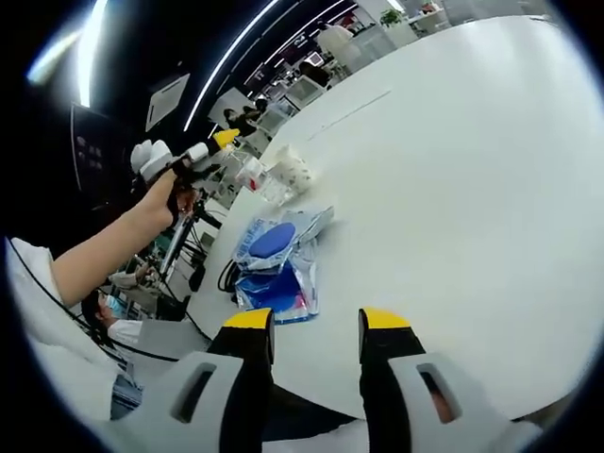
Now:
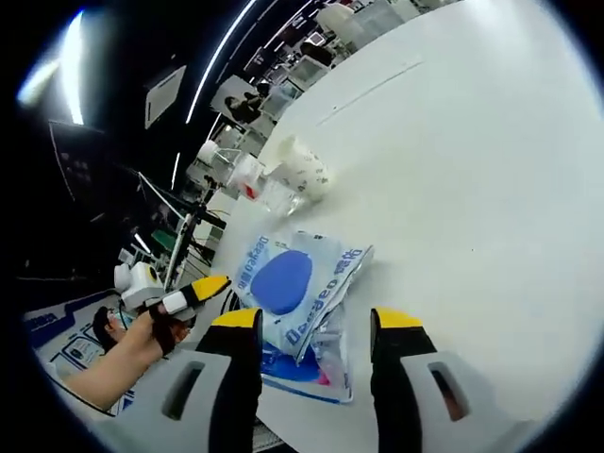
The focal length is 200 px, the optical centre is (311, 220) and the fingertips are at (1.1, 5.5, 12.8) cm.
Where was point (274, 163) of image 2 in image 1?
[272, 163]
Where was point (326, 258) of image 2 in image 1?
[305, 222]
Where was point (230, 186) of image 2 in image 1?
[237, 181]
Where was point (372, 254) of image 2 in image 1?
[332, 212]
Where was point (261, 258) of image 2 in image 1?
[258, 233]
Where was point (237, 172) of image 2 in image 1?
[245, 168]
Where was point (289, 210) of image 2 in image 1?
[281, 202]
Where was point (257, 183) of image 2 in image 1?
[259, 178]
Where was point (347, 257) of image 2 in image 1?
[317, 216]
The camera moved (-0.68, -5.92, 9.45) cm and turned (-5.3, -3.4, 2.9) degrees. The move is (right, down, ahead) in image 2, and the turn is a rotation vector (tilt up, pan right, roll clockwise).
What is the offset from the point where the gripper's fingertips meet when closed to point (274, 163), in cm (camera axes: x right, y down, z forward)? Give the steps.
In image 1: (272, 163)
Lens distortion: small
With the camera's turn undone = (272, 163) rotated by (5.3, 3.4, -2.9) degrees = (280, 145)
Parallax in y = 145 - 163 = -18 px
Pixels from centre = 145 - 220 = -75 px
Depth = (focal length * move down - pixels from centre * move ahead) / parallax = (200 * (-5.92) - (-75) * 9.45) / (-18) = (-1184 - (-708.75)) / (-18) = -475.25 / (-18) = 26.4 cm
Right of the camera: about -5.1 cm
Down from the camera: about -7.9 cm
Offset = (right, down, depth) - fingertips = (-5.1, -7.9, 26.4) - (1.1, 5.5, 12.8) = (-6.2, -13.4, 13.6) cm
Would closing now pinch that exact spot? no
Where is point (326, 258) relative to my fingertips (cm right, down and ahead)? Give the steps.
In image 1: (305, 222)
Lens distortion: small
With the camera's turn undone = (305, 222) rotated by (5.3, 3.4, -2.9) degrees = (317, 203)
Parallax in y = 203 - 258 = -55 px
Pixels from centre = 203 - 220 = -17 px
Depth = (focal length * move down - pixels from centre * move ahead) / parallax = (200 * (-5.92) - (-17) * 9.45) / (-55) = (-1184 - (-160.65)) / (-55) = -1023.35 / (-55) = 18.6 cm
Right of the camera = (x - centre x) * depth / focal length = (326 - 311) * 18.6 / 200 = 1.4 cm
Down from the camera = (y - centre y) * depth / focal length = (258 - 220) * 18.6 / 200 = 3.5 cm
Offset = (right, down, depth) - fingertips = (1.4, 3.5, 18.6) - (1.1, 5.5, 12.8) = (0.3, -2.0, 5.8) cm
Would closing now pinch that exact spot? no
